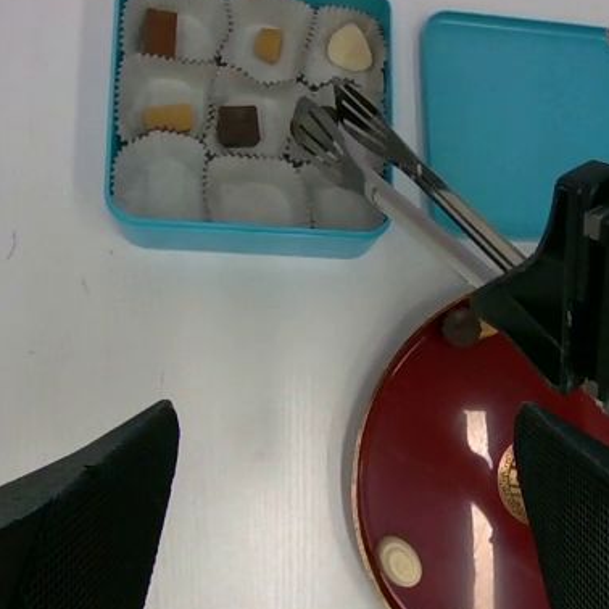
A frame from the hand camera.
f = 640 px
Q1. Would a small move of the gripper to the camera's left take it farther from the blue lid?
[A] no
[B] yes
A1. [B] yes

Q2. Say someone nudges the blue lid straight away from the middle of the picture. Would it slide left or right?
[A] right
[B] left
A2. [A] right

